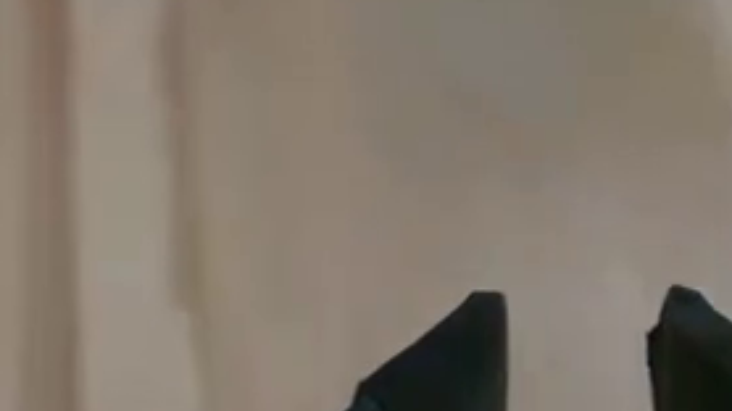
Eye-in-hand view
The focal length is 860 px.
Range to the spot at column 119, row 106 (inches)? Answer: It's 13.6 in away.
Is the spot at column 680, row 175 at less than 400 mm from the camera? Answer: yes
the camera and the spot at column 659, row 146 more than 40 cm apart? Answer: no
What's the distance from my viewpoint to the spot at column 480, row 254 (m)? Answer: 0.268 m, roughly.
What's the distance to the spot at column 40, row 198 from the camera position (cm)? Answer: Depth: 34.3 cm.
